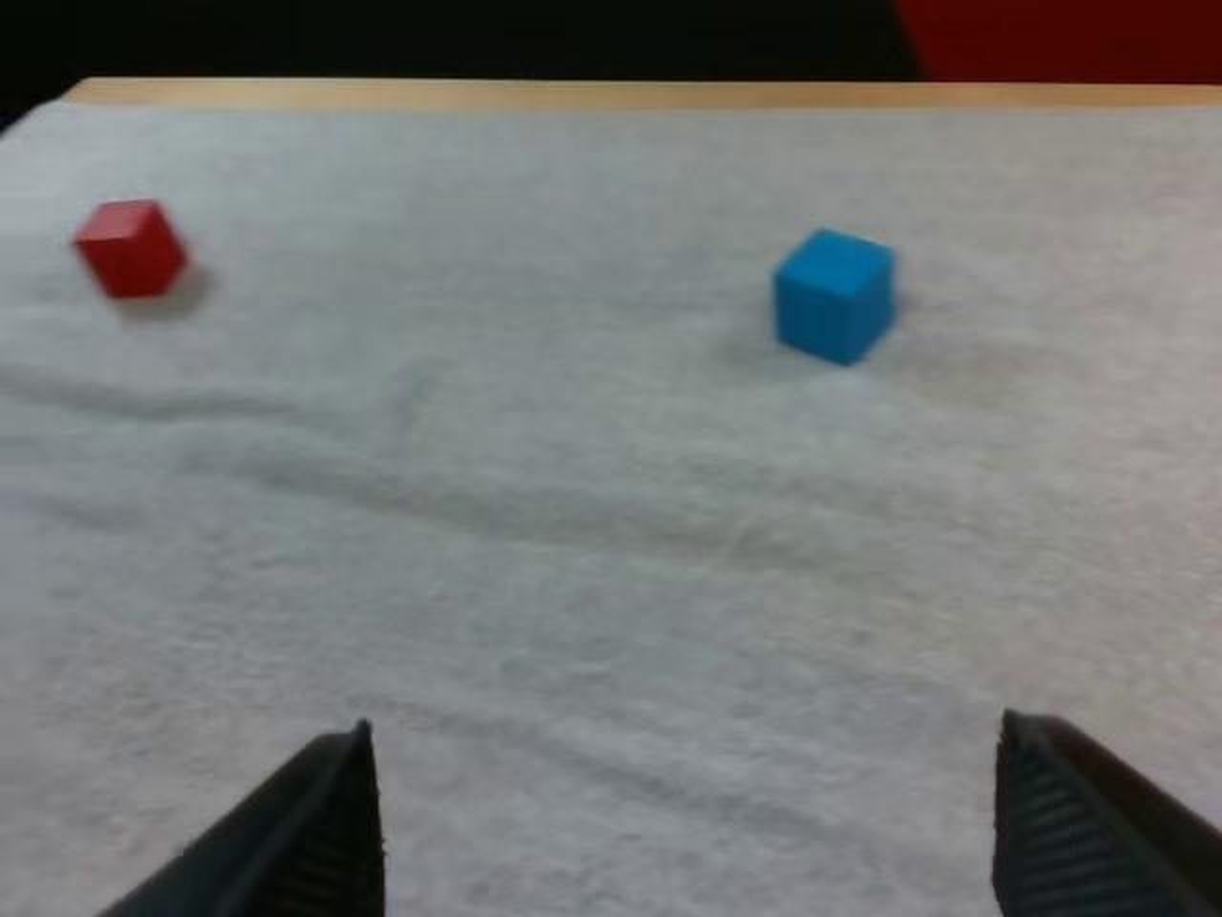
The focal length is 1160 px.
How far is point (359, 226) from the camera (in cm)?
67.7
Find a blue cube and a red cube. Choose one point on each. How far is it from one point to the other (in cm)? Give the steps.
Blue cube: pixel (833, 291), depth ≈ 49.5 cm
Red cube: pixel (134, 253), depth ≈ 63.8 cm
Offset across the image ≈ 35.8 cm
Depth offset = 63.8 - 49.5 = 14.3 cm
Total distance = √(offset across the image² + depth offset²) = √(35.8² + 14.3²) = 38.6 cm
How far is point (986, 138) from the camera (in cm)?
63.6
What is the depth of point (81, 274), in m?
0.69
